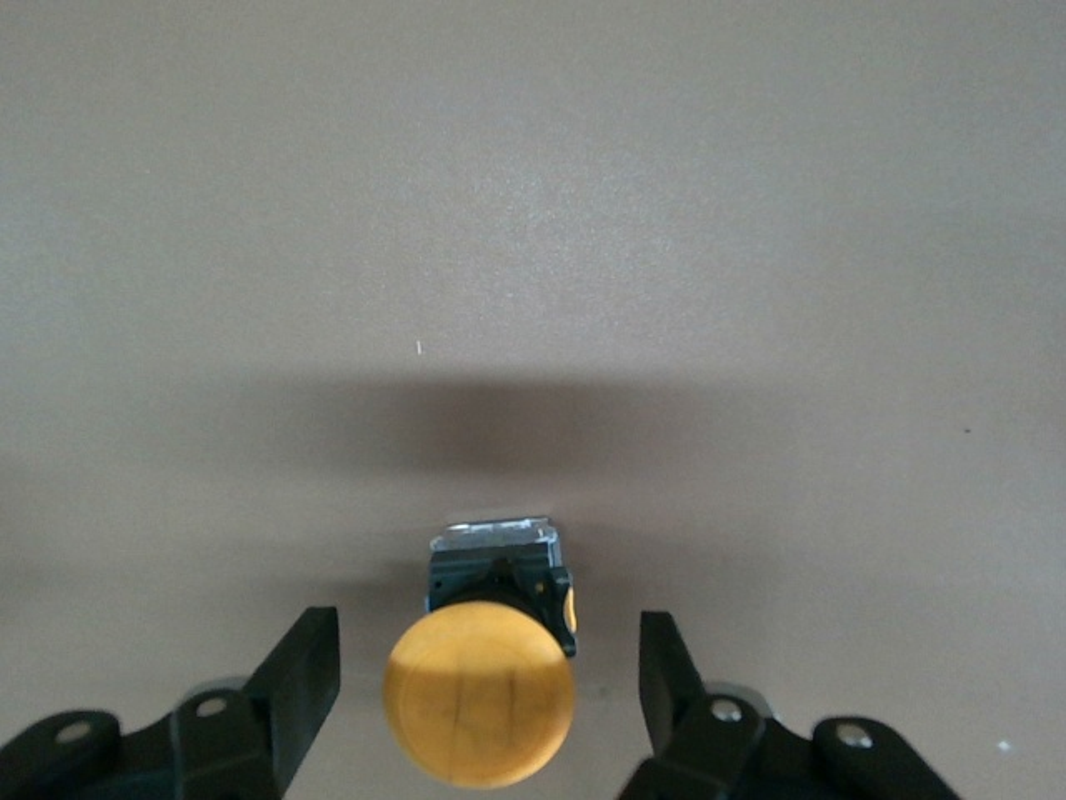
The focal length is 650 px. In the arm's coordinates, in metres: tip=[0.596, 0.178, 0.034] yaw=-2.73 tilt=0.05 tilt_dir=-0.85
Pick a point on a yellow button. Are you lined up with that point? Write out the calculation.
Yellow button: pixel (480, 694)
Where the gripper would land: (494, 637)
Offset right in the image ~ 0.001 m
Offset up in the image ~ 0.006 m, ignoring height (the point only appears below the landing spot because of the viewpoint)
Image right, in the arm's axes = (cos(yaw), sin(yaw)) = (cos(-2.73), sin(-2.73)) = (-0.916, -0.400)
Image up, in the arm's axes = (-sin(yaw), cos(yaw)) = (0.400, -0.916)
Move = offset right * image right + offset up * image up = 0.001 * (-0.916, -0.400) + 0.006 * (0.400, -0.916) = (0.001, -0.006) m
New position = tip + move = (0.596, 0.178) + (0.001, -0.006) = (0.597, 0.172) m
Distance to move = sqrt(0.001**2 + (-0.006)**2) = 0.006 m
Lined up (within 0.02 m)? 0.006 < 0.02, so yes
